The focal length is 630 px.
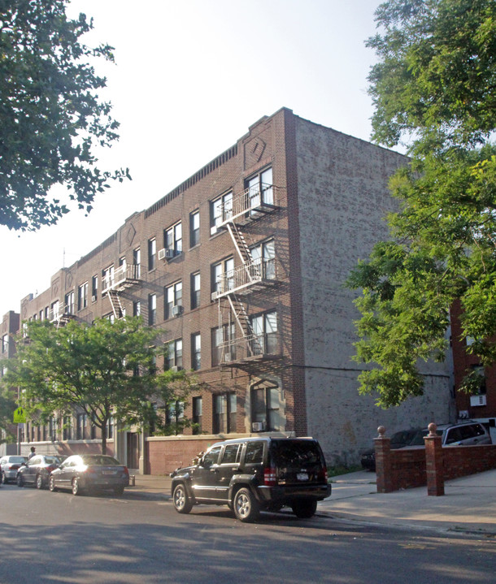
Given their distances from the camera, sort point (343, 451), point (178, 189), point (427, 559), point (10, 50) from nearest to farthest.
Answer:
point (427, 559)
point (10, 50)
point (343, 451)
point (178, 189)

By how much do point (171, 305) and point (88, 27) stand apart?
62.2 ft

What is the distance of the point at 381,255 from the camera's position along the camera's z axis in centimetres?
1431

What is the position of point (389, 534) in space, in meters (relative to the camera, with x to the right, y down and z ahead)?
(2.43, 4.17, 10.88)

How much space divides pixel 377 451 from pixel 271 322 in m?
9.34

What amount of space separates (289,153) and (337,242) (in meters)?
4.05

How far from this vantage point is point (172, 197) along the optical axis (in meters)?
32.9

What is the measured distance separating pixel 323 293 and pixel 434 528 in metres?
14.2

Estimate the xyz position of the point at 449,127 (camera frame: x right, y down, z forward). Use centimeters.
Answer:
(453, -371, 1427)

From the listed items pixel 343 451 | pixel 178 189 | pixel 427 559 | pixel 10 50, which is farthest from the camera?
pixel 178 189

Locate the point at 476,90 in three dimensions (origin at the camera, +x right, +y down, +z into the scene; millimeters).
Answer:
(4468, -3950, 12422)

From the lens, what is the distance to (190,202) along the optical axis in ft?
102

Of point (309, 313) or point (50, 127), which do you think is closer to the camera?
point (50, 127)

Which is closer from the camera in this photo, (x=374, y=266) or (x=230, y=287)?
(x=374, y=266)

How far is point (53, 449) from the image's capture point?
4641 cm

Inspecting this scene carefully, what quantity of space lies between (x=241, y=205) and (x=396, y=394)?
13907mm

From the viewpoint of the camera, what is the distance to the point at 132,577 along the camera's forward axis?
7.55m

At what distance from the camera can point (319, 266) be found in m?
25.0

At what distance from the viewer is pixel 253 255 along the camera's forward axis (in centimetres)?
2614

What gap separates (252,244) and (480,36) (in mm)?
15348

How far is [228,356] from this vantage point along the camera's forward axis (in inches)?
1027

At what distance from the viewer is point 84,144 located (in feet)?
47.8
